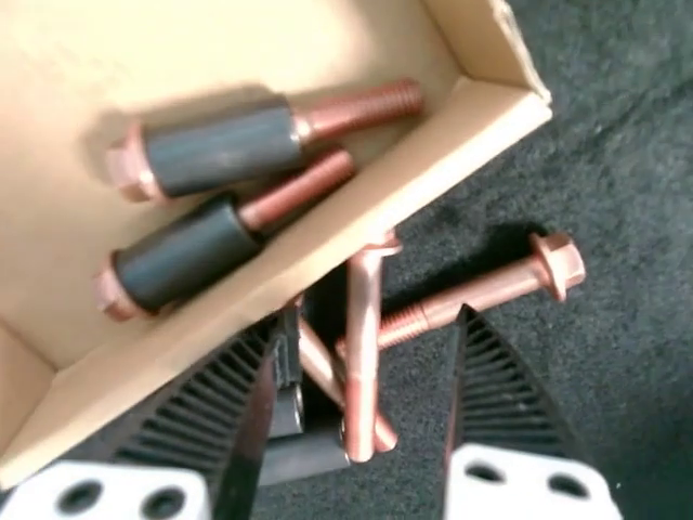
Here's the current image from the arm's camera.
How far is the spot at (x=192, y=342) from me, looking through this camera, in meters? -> 0.128
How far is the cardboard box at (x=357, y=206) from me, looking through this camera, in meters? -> 0.126
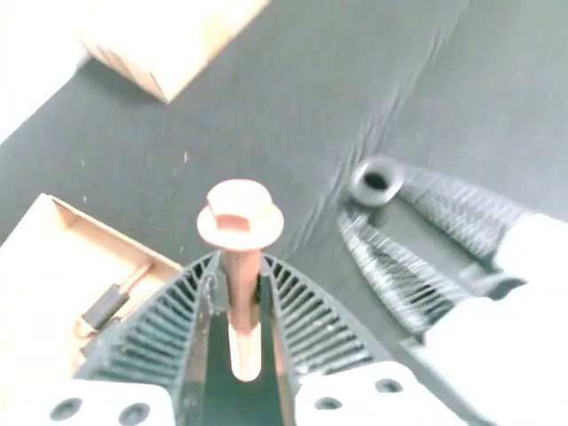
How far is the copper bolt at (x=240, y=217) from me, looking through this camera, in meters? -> 0.103
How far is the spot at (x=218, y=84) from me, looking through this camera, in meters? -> 0.431
